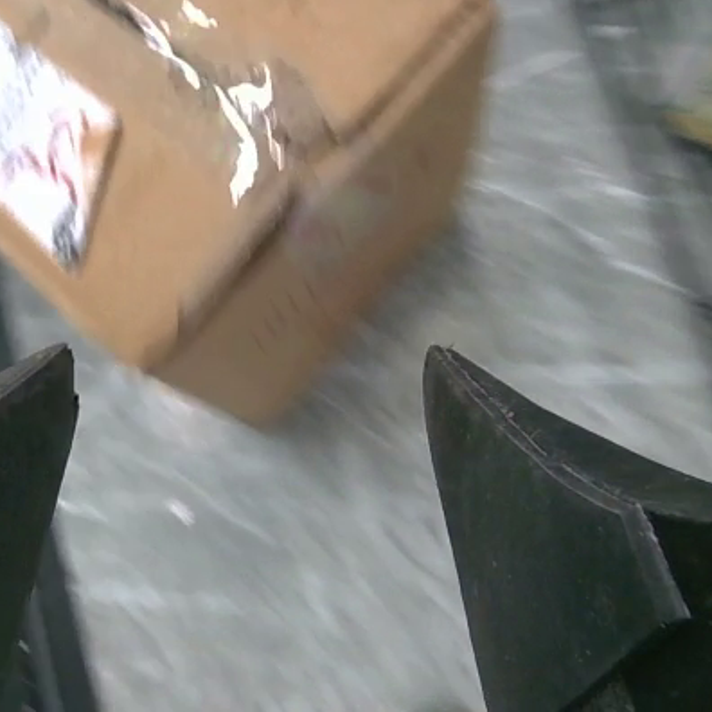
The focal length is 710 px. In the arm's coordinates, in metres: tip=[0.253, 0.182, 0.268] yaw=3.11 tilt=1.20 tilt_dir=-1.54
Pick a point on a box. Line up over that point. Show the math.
Box: pixel (225, 290)
Spot straight below the gripper: (343, 455)
Error right in the picture ≈ -0.021 m
Error up in the picture ≈ 0.037 m
Picture right, in the arm's axes = (cos(yaw), sin(yaw)) = (cos(3.11), sin(3.11)) = (-1.000, 0.032)
Picture up, in the arm's axes = (-sin(yaw), cos(yaw)) = (-0.032, -1.000)
Move = error right × picture right + error up × picture up = -0.021 × (-1.000, 0.032) + 0.037 × (-0.032, -1.000) = (0.020, -0.038) m
Goal = tip + move = (0.253, 0.182) + (0.020, -0.038) = (0.273, 0.144) m
Length of the move = √(0.020² + (-0.038)²) = 0.043 m
Lined up before the move (within 0.02 m)? 0.043 ≥ 0.02, so no
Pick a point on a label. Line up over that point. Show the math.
Label: pixel (20, 126)
Spot straight below the gripper: (343, 455)
Error right in the picture ≈ -0.099 m
Error up in the picture ≈ 0.103 m
Picture right, in the arm's axes = (cos(yaw), sin(yaw)) = (cos(3.11), sin(3.11)) = (-1.000, 0.032)
Picture up, in the arm's axes = (-sin(yaw), cos(yaw)) = (-0.032, -1.000)
Move = error right × picture right + error up × picture up = -0.099 × (-1.000, 0.032) + 0.103 × (-0.032, -1.000) = (0.096, -0.106) m
Goal = tip + move = (0.253, 0.182) + (0.096, -0.106) = (0.349, 0.076) m
Length of the move = √(0.096² + (-0.106)²) = 0.143 m
Lined up before the move (within 0.02 m)? 0.143 ≥ 0.02, so no
